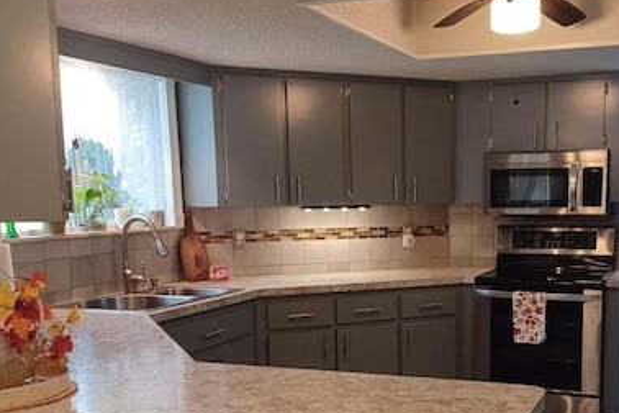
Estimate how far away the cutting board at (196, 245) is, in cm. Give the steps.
Edge pixels: (186, 209), (198, 281)
Actual size: about 40.4 cm
Apparent size = sqrt((198 - 186)^2 + (281 - 209)^2) = 73 px
Focal length: about 740 px
Depth = focal length * actual size / apparent size = 740 * 40.4 / 73 = 409.5 cm
